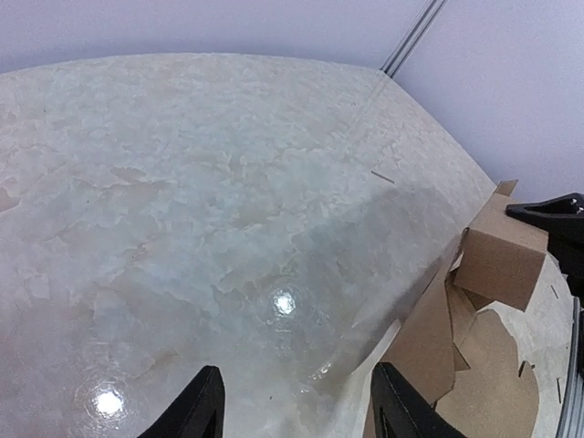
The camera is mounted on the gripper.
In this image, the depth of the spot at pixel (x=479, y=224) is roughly 20 cm.
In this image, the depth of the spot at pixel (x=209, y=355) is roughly 18 cm.
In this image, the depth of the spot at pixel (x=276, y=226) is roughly 27 cm.
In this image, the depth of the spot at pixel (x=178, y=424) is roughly 6 cm.
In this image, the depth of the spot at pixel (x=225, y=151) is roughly 30 cm.
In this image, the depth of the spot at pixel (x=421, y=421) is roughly 6 cm.
